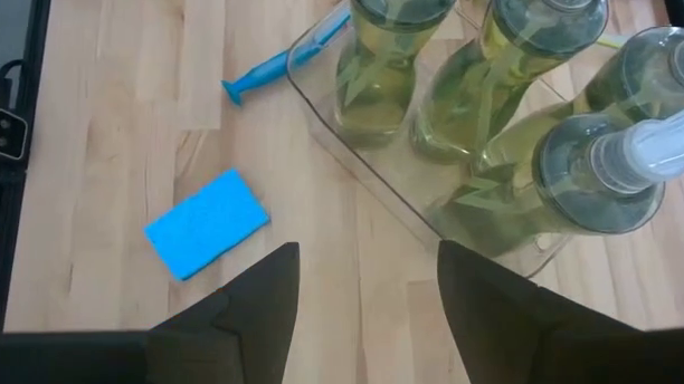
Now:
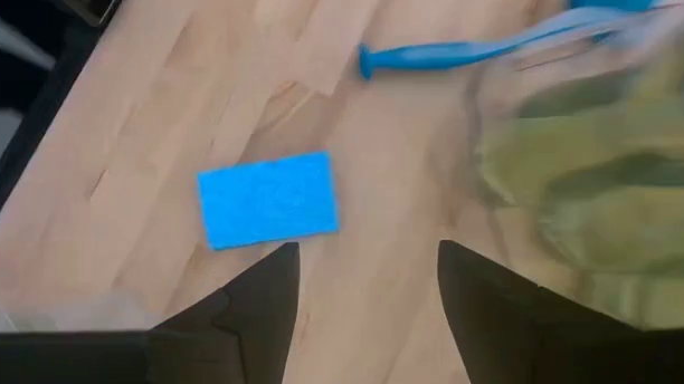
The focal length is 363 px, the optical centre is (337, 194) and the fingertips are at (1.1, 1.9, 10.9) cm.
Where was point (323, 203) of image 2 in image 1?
[246, 206]
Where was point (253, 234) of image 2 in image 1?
[206, 254]
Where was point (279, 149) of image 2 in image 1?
[199, 183]
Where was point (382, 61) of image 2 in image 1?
[243, 86]
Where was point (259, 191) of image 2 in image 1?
[196, 219]
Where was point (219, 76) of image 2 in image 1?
[131, 154]
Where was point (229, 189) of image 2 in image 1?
[174, 228]
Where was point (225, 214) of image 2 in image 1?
[178, 248]
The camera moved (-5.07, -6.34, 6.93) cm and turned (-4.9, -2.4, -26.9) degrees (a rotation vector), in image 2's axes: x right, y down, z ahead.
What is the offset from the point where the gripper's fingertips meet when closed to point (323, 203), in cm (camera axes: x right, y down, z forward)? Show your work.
Same point in image 1: (246, 206)
Lens distortion: small
Corrected for the turn = (246, 206) rotated by (4.9, 2.4, 26.9) degrees = (273, 137)
Shift in y = 137 − 203 = -66 px
Pixels from centre = 137 − 194 = -57 px
Depth = (focal length × move down − pixels from centre × move ahead) / shift = (363 × (-6.34) − (-57) × 6.93) / (-66) = (-2301.42 − (-395.01)) / (-66) = -1906.41 / (-66) = 28.9 cm
Right of the camera = (x − centre x) × depth / focal length = (323 − 337) × 28.9 / 363 = -1.1 cm
Down from the camera = (y − centre y) × depth / focal length = (203 − 194) × 28.9 / 363 = 0.7 cm
From the fingertips = (right, down, depth) − fingertips = (-1.1, 0.7, 28.9) − (1.1, 1.9, 10.9) = (-2.2, -1.2, 18.0) cm
Between the fingers? no
